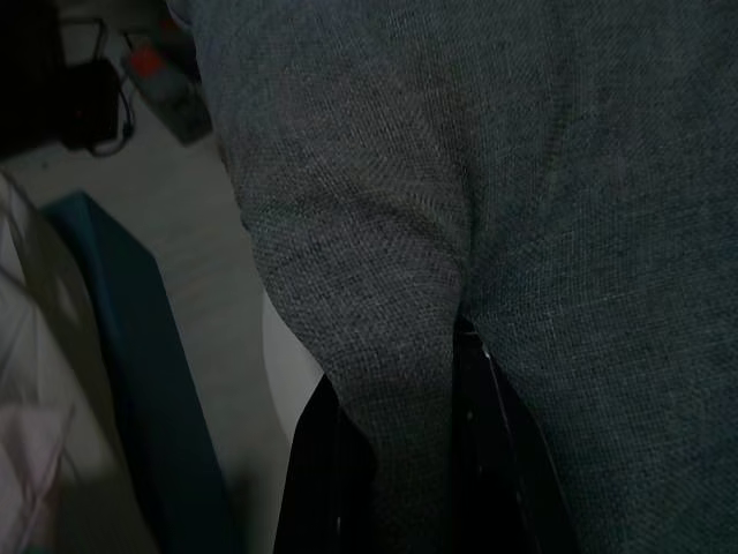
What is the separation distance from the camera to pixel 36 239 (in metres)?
0.479

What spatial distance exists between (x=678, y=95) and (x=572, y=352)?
6.7cm

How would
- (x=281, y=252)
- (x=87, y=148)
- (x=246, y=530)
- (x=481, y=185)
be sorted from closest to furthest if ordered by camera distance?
(x=281, y=252) → (x=481, y=185) → (x=246, y=530) → (x=87, y=148)

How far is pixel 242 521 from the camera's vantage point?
0.625m

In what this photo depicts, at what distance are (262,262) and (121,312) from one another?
58.6 cm

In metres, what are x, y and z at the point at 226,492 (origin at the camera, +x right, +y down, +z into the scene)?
(-0.202, 0.296, 0.644)

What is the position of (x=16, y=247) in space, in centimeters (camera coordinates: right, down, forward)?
(-33.3, -2.7, 43.6)

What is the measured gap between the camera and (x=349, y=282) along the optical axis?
0.248ft

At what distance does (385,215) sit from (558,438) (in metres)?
0.054

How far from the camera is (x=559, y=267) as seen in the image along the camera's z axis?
0.326 ft

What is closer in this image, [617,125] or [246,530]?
[617,125]

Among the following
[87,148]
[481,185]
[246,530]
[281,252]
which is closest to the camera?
[281,252]

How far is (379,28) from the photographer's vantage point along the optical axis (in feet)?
0.342

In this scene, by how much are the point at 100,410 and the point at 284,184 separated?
42.1 centimetres

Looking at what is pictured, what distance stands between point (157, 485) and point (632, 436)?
49.8 centimetres

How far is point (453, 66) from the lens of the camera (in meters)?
0.104

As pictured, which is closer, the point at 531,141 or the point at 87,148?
the point at 531,141

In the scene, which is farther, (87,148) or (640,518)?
(87,148)

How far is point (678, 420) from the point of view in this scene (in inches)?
3.46

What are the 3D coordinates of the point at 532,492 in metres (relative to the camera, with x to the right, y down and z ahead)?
(0.021, 0.029, 0.062)

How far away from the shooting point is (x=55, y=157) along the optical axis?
948mm

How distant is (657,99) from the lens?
0.358 feet

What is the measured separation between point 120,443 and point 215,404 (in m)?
0.290
